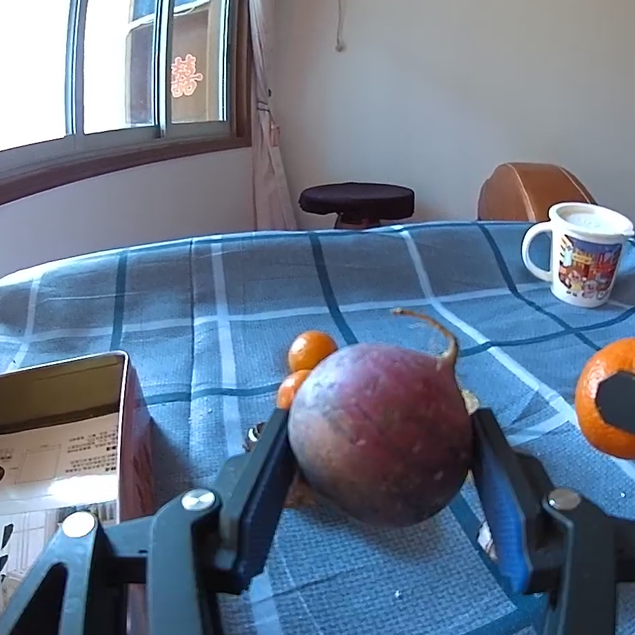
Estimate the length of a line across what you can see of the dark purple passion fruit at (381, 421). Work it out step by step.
True span: about 4.4 cm
Opposite edges: (290, 445), (464, 401)
Span in pixels = sqrt((464 - 290)^2 + (445 - 401)^2) = 179 px
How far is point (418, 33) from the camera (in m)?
2.088
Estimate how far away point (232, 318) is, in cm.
36.6
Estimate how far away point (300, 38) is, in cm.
218.0
